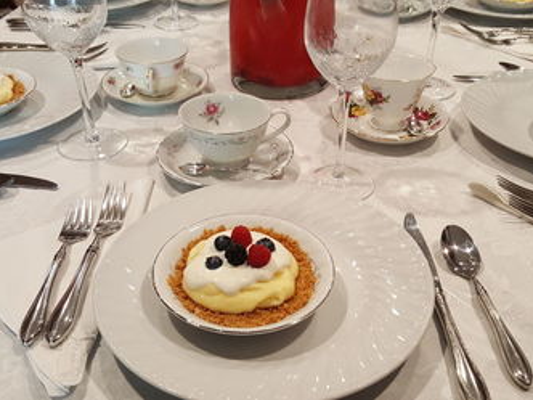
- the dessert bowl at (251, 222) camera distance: 73.3 cm
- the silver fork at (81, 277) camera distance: 71.8 cm
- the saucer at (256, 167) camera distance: 88.9 cm
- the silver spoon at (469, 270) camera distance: 73.5 cm
